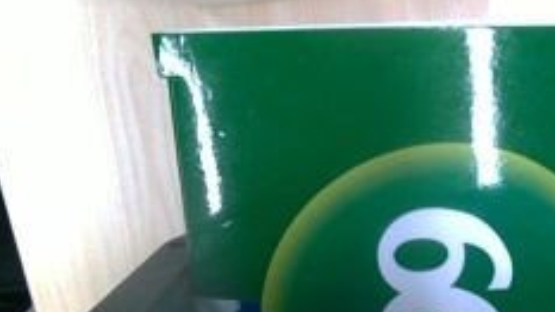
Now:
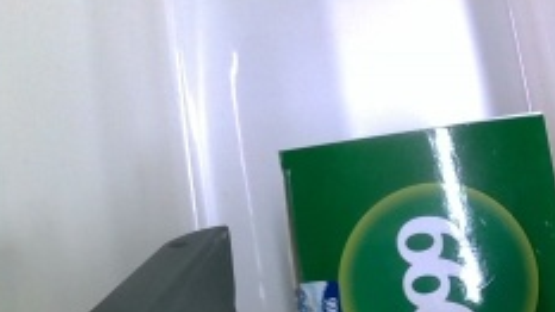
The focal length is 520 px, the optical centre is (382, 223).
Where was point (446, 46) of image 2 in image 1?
out of view
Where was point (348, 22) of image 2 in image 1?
out of view
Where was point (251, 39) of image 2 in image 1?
out of view
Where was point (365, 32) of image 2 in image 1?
out of view
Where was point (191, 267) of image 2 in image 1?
on the gripper
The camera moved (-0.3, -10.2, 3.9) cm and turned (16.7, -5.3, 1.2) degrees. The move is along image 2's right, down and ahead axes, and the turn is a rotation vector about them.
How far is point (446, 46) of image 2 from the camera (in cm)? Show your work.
In image 1: out of view, so can't triangulate
Depth by eye ≈ 22.6 cm
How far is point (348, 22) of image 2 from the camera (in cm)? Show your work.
In image 1: out of view, so can't triangulate
Depth by eye ≈ 22.8 cm
